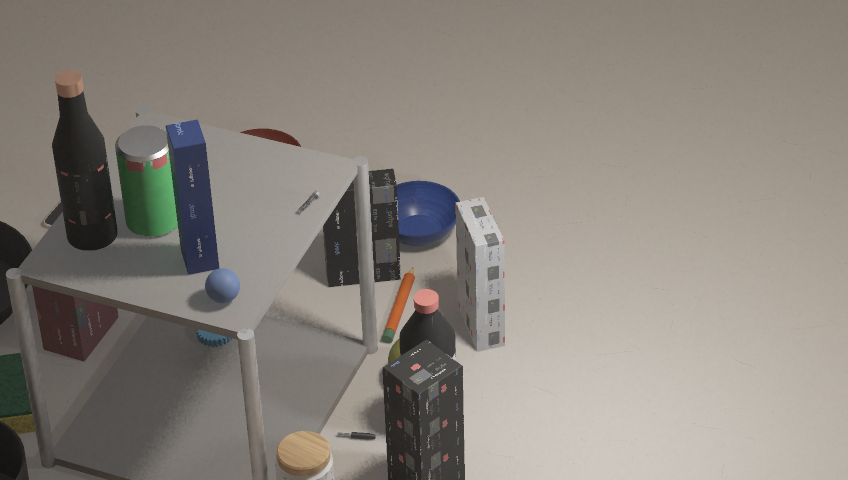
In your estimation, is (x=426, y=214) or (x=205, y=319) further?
(x=426, y=214)

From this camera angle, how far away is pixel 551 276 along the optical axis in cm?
319.5

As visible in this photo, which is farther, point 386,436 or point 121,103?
point 121,103

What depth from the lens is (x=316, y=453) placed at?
2759 millimetres

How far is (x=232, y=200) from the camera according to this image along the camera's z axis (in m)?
2.84

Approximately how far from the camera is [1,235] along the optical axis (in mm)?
3241

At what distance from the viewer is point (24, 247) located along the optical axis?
3209 millimetres

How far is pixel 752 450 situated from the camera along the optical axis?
9.650ft

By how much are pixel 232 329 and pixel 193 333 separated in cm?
45.2

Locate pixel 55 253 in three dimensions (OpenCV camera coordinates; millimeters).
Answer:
(-431, 16, 2773)

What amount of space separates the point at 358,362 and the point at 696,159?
63.0 cm

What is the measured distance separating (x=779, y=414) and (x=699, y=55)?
2.499 ft

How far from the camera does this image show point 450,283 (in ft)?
10.46

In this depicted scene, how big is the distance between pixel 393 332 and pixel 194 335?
0.857 ft

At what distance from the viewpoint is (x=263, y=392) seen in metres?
3.02

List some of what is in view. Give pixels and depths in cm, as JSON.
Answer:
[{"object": "marker", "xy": [398, 306], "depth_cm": 313.5}]

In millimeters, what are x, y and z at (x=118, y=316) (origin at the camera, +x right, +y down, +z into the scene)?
(-407, 102, 3154)
